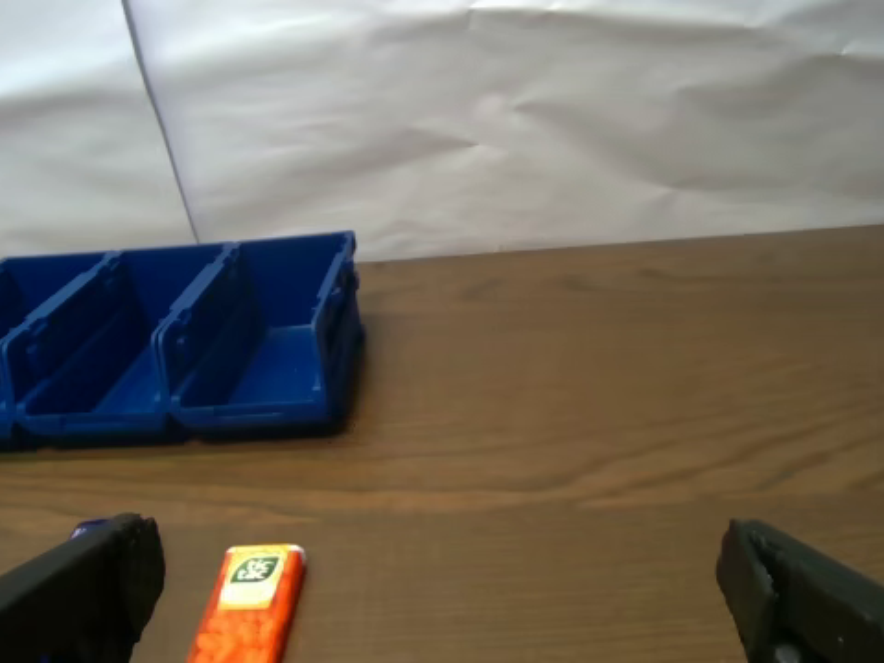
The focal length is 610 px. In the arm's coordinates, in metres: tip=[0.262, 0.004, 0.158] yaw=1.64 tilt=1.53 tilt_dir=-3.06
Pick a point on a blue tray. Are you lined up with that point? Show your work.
Blue tray: at (177, 314)
Spot straight below the gripper: below the picture
Gap right in the picture ~ -0.183 m
Gap up in the picture ~ 0.254 m
Picture right, in the arm's axes = (cos(yaw), sin(yaw)) = (cos(1.64), sin(1.64)) = (-0.069, 0.998)
Picture up, in the arm's axes = (-sin(yaw), cos(yaw)) = (-0.998, -0.069)
Move = gap right * picture right + gap up * picture up = -0.183 * (-0.069, 0.998) + 0.254 * (-0.998, -0.069) = (-0.241, -0.200) m
Goal = tip + move = (0.262, 0.004) + (-0.241, -0.200) = (0.021, -0.196) m
Length of the move = sqrt((-0.241)**2 + (-0.200)**2) = 0.313 m
Lined up (within 0.02 m)? 0.313 >= 0.02, so no
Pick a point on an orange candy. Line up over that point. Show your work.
Orange candy: at (242, 632)
Spot straight below the gripper: below the picture
Gap right in the picture ~ -0.105 m
Gap up in the picture ~ 0.082 m
Picture right, in the arm's axes = (cos(yaw), sin(yaw)) = (cos(1.64), sin(1.64)) = (-0.069, 0.998)
Picture up, in the arm's axes = (-sin(yaw), cos(yaw)) = (-0.998, -0.069)
Move = gap right * picture right + gap up * picture up = -0.105 * (-0.069, 0.998) + 0.082 * (-0.998, -0.069) = (-0.075, -0.110) m
Goal = tip + move = (0.262, 0.004) + (-0.075, -0.110) = (0.187, -0.106) m
Length of the move = sqrt((-0.075)**2 + (-0.110)**2) = 0.133 m
Lined up to begin with (within 0.02 m)? 0.133 >= 0.02, so no
